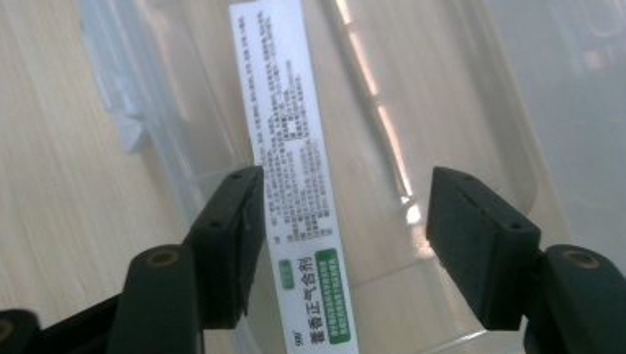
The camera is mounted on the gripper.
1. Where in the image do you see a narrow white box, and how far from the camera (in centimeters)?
(284, 136), 13.3 cm
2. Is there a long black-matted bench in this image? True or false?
False
